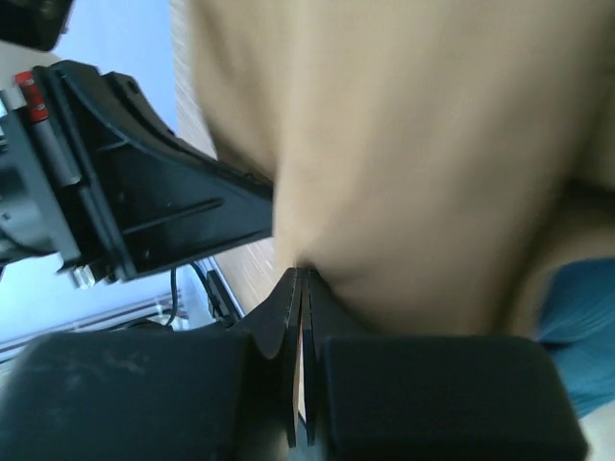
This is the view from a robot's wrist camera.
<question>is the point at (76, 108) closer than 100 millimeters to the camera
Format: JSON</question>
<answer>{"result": false}</answer>
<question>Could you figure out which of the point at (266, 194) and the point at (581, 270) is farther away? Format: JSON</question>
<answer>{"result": "point at (266, 194)"}</answer>
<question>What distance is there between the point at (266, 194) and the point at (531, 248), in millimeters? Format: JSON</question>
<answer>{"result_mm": 122}</answer>
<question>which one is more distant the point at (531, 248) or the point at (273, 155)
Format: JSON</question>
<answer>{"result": "point at (273, 155)"}</answer>
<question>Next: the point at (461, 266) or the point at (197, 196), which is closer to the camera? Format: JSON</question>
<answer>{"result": "point at (461, 266)"}</answer>
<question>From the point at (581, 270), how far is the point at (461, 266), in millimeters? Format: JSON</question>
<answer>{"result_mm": 29}</answer>
